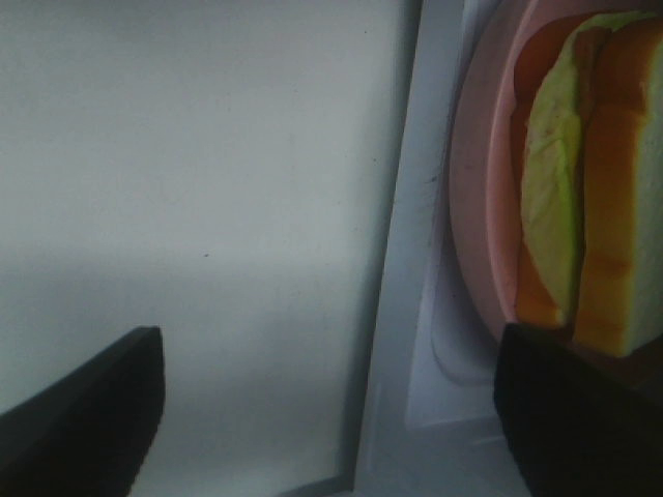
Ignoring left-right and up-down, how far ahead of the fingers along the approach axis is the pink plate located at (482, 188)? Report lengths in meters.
Looks like 0.094 m.
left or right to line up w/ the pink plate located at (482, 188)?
From what I can see, right.
